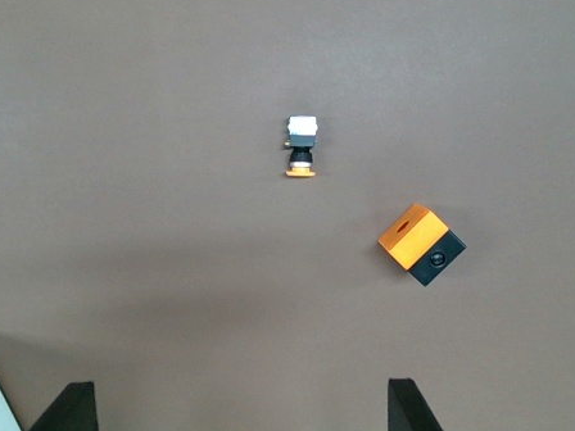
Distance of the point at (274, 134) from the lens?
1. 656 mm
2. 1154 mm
1
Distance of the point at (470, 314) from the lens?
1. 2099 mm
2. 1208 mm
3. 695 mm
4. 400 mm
3
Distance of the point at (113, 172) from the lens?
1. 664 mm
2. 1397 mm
1
